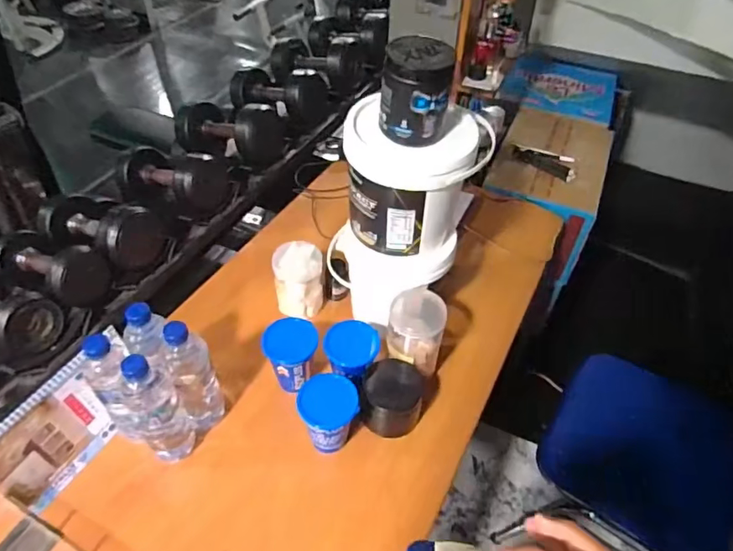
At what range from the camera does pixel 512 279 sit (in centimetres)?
105.4

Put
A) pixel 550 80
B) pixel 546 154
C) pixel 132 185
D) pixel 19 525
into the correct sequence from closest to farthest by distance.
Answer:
pixel 19 525, pixel 132 185, pixel 546 154, pixel 550 80

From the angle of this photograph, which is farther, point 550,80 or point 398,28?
point 550,80

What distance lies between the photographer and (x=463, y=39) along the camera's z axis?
118.7cm

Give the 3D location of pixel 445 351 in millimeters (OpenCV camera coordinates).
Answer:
(151, 144, 970)

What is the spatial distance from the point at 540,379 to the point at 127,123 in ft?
7.564

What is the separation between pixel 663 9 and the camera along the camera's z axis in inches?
56.41

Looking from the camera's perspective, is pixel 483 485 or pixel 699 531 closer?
pixel 699 531

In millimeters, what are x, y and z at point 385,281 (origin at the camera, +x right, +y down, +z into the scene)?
(33, 11, 893)

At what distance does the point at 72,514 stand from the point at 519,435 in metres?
1.359

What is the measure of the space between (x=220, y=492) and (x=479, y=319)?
55.2cm

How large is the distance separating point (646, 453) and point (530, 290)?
50.6 centimetres

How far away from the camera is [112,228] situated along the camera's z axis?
36.79 inches

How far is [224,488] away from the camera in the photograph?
2.583 ft

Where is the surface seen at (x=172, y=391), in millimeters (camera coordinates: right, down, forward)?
(-273, 163, 716)

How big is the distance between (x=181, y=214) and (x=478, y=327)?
68.6cm

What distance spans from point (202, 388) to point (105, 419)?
20.0cm

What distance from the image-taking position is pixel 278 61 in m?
1.645

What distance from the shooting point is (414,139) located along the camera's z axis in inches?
28.54

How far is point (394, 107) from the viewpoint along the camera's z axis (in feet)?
2.203

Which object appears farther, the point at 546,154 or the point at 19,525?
the point at 546,154

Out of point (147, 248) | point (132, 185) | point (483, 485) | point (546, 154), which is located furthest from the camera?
point (483, 485)

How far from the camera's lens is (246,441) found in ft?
2.744
